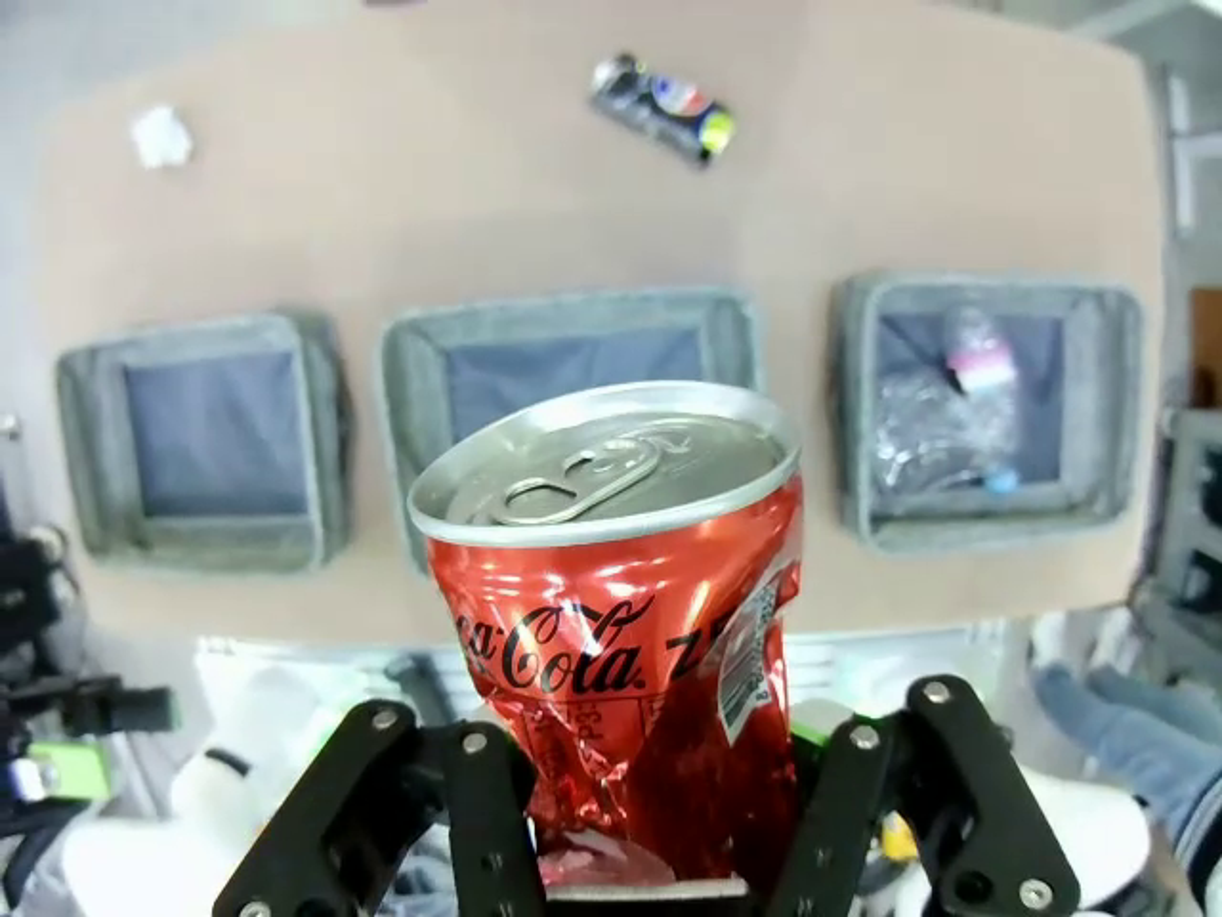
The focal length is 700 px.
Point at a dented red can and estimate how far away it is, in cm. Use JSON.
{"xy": [611, 591], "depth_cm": 9.7}
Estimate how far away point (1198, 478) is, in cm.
132.5
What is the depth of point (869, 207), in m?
0.544
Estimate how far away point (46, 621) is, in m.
1.580
